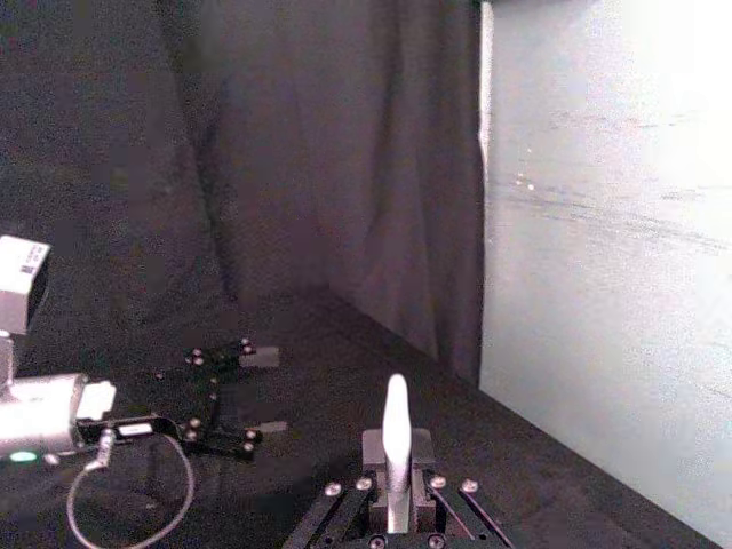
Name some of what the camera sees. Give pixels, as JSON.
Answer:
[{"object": "spoon", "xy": [395, 426]}]

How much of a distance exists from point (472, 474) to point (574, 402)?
1.527 feet

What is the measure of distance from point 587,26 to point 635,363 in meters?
0.494

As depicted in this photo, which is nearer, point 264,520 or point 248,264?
point 264,520

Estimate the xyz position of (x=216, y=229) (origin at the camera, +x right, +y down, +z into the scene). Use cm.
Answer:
(-25.6, -8.0, 77.6)

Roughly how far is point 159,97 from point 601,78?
2.087 ft

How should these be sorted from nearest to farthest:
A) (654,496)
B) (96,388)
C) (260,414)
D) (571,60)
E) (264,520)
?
1. (96,388)
2. (264,520)
3. (260,414)
4. (571,60)
5. (654,496)

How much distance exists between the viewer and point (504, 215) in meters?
0.828

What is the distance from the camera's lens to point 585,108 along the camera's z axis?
652mm

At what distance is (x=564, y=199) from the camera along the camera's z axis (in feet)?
2.355

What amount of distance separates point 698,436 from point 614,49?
0.546m

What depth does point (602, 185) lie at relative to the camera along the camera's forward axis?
2.163ft

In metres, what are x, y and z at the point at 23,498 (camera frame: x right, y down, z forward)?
(-0.318, 0.207, 0.416)

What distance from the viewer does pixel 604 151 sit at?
2.113ft

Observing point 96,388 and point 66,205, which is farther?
point 66,205

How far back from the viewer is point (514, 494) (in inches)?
15.33

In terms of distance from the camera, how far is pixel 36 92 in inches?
23.81

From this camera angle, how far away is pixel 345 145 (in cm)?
79.8
